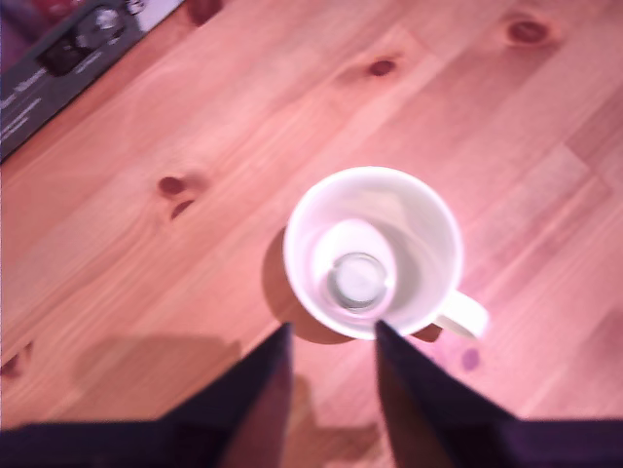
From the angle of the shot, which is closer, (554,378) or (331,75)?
(554,378)

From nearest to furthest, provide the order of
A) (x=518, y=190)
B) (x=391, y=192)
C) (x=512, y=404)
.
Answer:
(x=391, y=192)
(x=512, y=404)
(x=518, y=190)

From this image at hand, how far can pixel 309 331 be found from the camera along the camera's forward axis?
0.275 meters

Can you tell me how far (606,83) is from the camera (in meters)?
0.306

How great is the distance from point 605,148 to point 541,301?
114 mm

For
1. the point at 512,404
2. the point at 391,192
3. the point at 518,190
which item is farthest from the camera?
the point at 518,190

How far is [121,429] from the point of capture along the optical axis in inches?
2.30

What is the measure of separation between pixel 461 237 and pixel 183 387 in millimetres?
197

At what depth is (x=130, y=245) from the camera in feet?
0.933

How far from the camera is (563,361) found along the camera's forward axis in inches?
10.72

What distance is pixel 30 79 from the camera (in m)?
0.262

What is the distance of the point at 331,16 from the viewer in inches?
12.38

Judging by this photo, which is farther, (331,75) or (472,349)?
(331,75)

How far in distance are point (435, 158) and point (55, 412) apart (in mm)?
285

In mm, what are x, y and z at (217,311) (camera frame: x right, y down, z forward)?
(-58, 48, 277)

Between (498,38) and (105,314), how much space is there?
322 millimetres

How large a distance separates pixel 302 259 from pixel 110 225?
0.142 metres

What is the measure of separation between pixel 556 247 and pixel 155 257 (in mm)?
256

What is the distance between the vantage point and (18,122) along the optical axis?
0.277m

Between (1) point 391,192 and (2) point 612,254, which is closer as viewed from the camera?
(1) point 391,192

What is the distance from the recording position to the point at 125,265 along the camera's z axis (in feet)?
0.925

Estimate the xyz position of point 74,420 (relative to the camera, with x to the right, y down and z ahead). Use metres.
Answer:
(-0.141, 0.111, 0.265)

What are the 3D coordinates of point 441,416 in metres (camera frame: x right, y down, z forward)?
(0.023, 0.033, 0.080)
